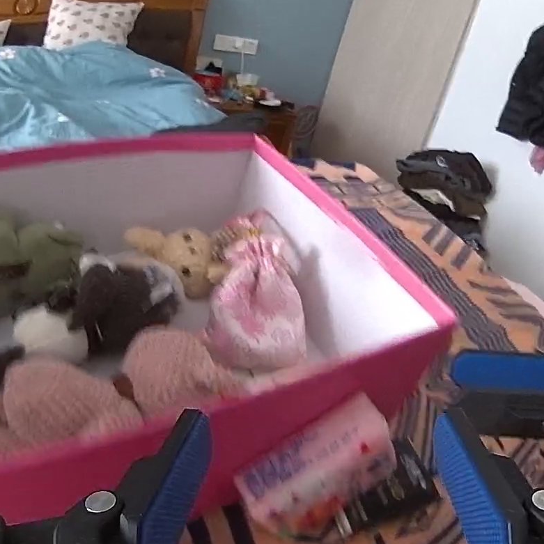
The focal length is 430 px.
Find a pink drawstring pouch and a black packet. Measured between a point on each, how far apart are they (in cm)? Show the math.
Pink drawstring pouch: at (259, 304), depth ~ 28.7 cm
Black packet: at (391, 492), depth ~ 22.9 cm
Difference in the image plane ~ 13.6 cm
Depth difference = 28.7 - 22.9 = 5.8 cm
Total distance = sqrt(difference in the image plane**2 + depth difference**2) = sqrt(13.6**2 + 5.8**2) = 14.8 cm
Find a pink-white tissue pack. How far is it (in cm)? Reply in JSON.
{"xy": [315, 464], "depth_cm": 18.1}
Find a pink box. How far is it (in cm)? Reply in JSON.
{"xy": [43, 471], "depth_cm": 10.5}
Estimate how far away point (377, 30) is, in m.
1.916
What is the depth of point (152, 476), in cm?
8.2
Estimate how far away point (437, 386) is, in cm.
33.4
